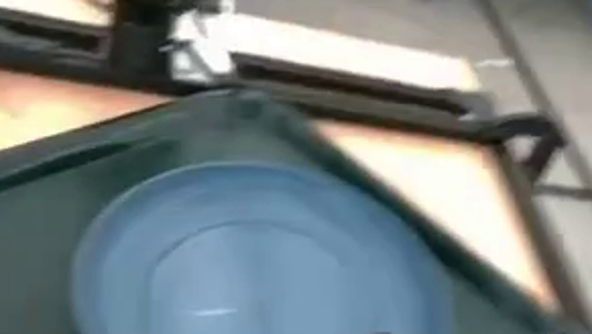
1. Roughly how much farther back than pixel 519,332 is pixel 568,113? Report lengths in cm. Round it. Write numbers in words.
Two hundred fourteen centimetres.
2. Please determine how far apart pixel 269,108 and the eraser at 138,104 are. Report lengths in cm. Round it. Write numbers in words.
No eraser in view.
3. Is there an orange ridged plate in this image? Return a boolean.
False
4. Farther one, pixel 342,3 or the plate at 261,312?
Pixel 342,3.
